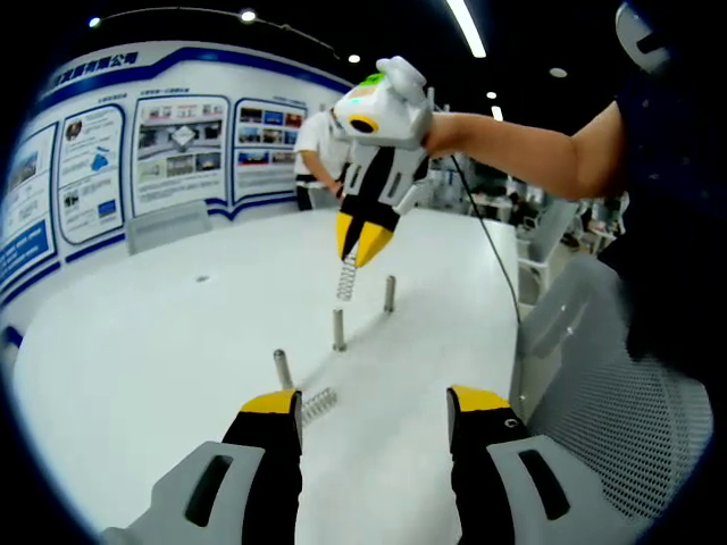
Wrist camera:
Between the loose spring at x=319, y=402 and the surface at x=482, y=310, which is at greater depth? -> The surface at x=482, y=310, I'd say.
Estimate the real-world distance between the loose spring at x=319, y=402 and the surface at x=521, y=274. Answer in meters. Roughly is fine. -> Approximately 1.18 m.
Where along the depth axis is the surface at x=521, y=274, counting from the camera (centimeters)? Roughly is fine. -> 105 cm from the camera.
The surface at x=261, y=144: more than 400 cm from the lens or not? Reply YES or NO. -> NO
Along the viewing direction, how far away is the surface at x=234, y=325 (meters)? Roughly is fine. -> Looks like 0.31 m.
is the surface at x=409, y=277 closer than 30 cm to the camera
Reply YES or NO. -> NO
